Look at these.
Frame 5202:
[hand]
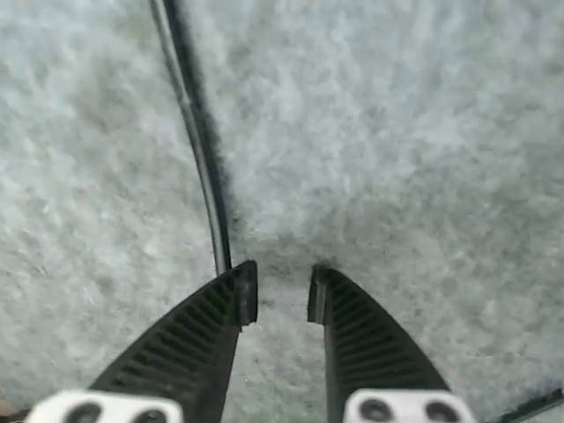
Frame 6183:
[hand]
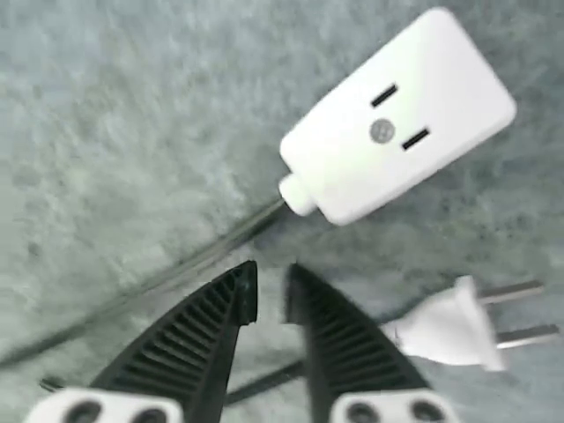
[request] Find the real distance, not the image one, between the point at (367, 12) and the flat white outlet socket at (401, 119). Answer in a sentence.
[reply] The flat white outlet socket at (401, 119) lies at a distance from the point at (367, 12) of about 4.1 cm.
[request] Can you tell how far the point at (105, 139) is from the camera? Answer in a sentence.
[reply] In this image, the depth of the point at (105, 139) is roughly 13.5 cm.
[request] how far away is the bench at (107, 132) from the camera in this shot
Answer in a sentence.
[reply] From where the picture was taken, the bench at (107, 132) is about 13.4 cm away.
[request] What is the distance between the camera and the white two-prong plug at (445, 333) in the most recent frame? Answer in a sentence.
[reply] The z-distance from the camera to the white two-prong plug at (445, 333) in the most recent frame is 11.4 cm.
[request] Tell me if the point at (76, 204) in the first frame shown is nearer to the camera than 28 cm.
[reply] Yes
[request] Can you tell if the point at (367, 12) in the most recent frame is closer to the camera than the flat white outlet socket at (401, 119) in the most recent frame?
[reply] No
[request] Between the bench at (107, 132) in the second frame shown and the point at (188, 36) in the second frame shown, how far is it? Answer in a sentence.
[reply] From the point at (188, 36) in the second frame shown to the bench at (107, 132) in the second frame shown it is 4.2 cm.
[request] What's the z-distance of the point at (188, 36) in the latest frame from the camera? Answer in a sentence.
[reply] Judging by eye, the point at (188, 36) in the latest frame is 12.3 cm from the camera.
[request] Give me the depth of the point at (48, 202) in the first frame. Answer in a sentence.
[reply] In camera coordinates, the point at (48, 202) in the first frame has a depth of 12.5 cm.
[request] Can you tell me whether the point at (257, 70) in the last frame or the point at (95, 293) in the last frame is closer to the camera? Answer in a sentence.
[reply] Comparing the point at (257, 70) in the last frame and the point at (95, 293) in the last frame, the smaller distance from the camera belongs to the point at (257, 70) in the last frame.
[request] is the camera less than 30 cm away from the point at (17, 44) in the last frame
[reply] Yes
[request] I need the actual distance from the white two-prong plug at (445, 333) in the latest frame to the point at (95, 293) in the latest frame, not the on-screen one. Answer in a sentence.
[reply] The segment joining the white two-prong plug at (445, 333) in the latest frame and the point at (95, 293) in the latest frame has a length of 12.0 cm.
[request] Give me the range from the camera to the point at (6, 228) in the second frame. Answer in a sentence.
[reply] The estimated depth of the point at (6, 228) in the second frame from the camera is 14.9 cm.
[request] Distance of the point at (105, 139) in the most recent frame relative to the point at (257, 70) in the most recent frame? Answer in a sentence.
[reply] The segment joining the point at (257, 70) in the most recent frame and the point at (105, 139) in the most recent frame has a length of 5.7 cm.
